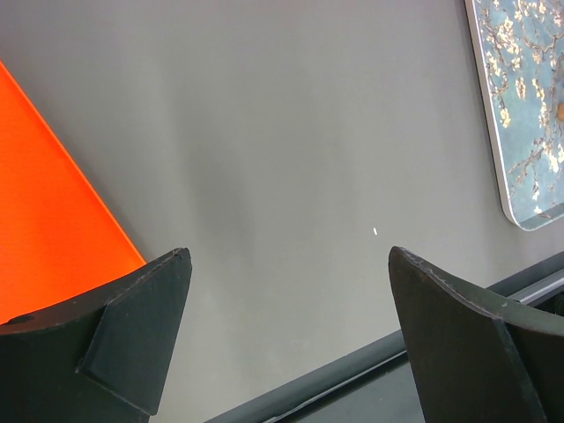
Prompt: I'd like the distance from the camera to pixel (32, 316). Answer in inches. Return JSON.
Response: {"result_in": 3}

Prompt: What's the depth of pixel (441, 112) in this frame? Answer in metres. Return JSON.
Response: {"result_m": 0.42}

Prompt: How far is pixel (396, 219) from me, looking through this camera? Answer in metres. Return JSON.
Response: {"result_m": 0.39}

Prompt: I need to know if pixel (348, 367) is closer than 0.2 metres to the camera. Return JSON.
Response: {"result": false}

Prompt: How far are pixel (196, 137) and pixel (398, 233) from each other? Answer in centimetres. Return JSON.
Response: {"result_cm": 24}

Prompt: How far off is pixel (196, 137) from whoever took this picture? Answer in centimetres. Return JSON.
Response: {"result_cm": 29}

